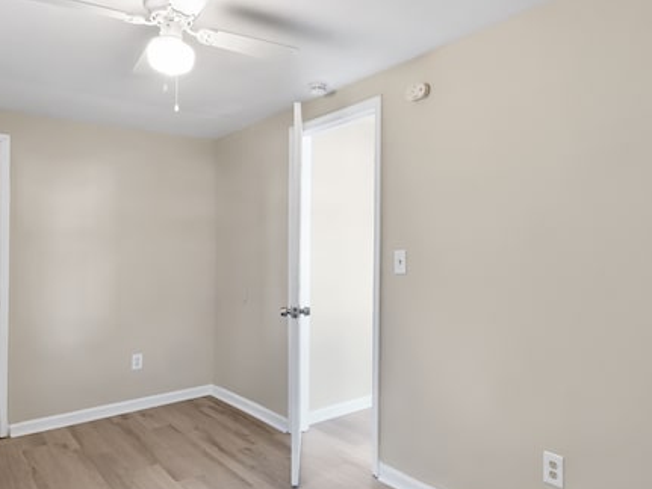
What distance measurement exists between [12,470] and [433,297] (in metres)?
2.58

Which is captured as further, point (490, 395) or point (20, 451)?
point (20, 451)

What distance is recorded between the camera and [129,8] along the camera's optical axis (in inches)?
75.9

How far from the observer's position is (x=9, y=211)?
11.0ft

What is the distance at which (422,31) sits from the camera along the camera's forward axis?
220 cm

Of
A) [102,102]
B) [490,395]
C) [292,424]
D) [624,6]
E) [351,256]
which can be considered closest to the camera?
[624,6]

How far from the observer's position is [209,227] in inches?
169

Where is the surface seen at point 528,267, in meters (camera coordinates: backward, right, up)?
(-2.08, 0.83, -0.09)

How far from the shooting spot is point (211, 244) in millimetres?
4291

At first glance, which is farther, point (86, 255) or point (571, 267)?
point (86, 255)

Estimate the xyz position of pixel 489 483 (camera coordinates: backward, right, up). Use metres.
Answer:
(-2.21, 0.71, -1.05)

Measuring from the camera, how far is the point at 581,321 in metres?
1.91

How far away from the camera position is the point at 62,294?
3581 mm

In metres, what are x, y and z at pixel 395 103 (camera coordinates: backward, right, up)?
(-2.64, 0.36, 0.74)

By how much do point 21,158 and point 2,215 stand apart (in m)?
0.42

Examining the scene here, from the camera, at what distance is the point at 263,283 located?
3.73m

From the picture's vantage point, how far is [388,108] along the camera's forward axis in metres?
2.68

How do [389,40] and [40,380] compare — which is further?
[40,380]

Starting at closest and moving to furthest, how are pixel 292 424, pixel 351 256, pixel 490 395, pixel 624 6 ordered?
pixel 624 6 < pixel 490 395 < pixel 292 424 < pixel 351 256

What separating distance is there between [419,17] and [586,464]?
72.9 inches

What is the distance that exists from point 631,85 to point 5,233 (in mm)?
3609

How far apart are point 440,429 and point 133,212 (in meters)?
2.77

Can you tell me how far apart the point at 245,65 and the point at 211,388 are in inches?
110
